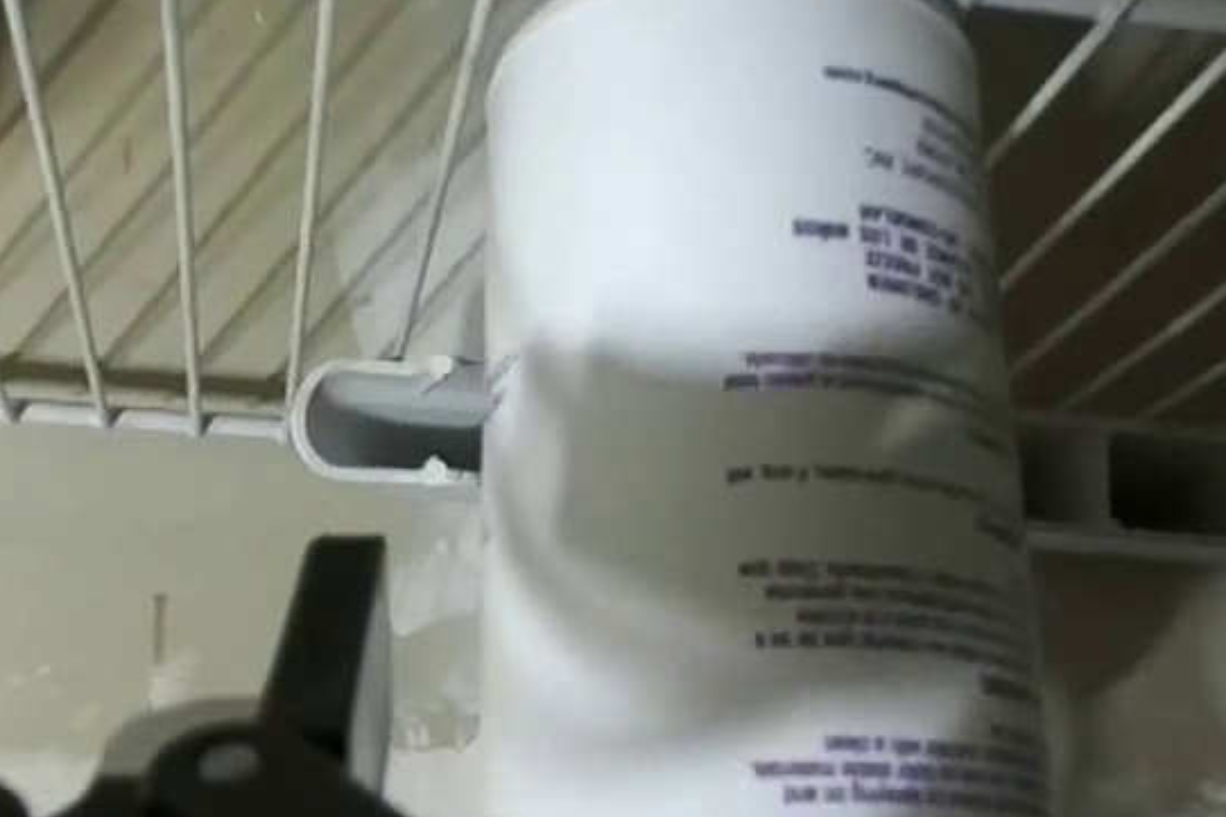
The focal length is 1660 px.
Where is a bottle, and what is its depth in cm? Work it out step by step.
Position in the image: (758, 465)
Edge pixels: (480, 483), (1017, 445)
Size in pixels = √((1017 - 480)² + (483 - 445)²) = 538 px
Physical size ≈ 7.6 cm
Distance = focal length · physical size / size in pixels = 1660 · 7.6 / 538 = 23.4 cm
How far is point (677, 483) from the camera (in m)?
0.22
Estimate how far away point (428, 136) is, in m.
0.32
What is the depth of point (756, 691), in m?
0.20
